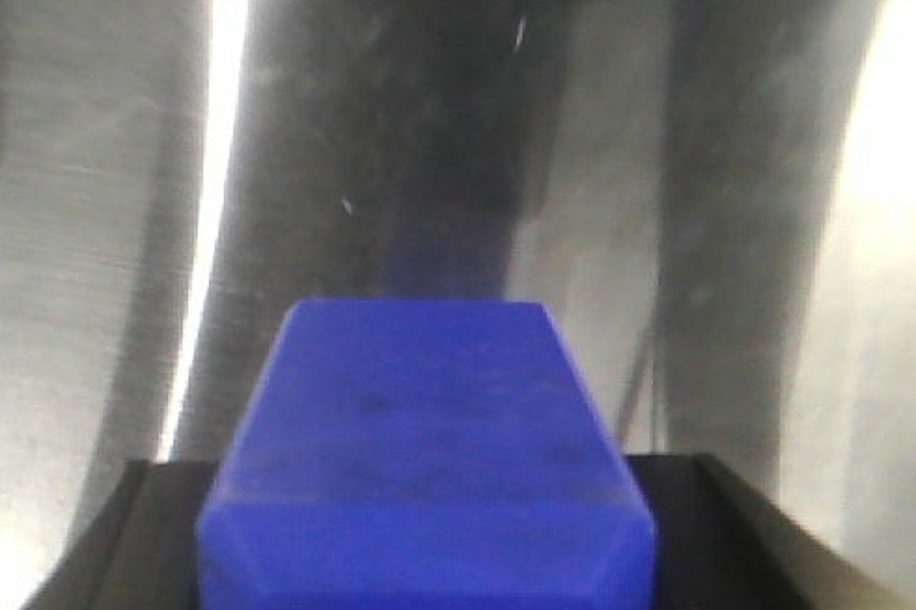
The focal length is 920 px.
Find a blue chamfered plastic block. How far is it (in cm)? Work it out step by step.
Location: (428, 525)
Edges: (198, 524), (652, 524)
Size in the image = 652 - 198 = 454 px
True size: about 4.0 cm
Distance from the camera = focal length * true size / size in the image = 920 * 4.0 / 454 = 8.1 cm
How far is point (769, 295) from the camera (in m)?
0.212
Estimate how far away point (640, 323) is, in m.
0.215
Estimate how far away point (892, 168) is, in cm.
20.8
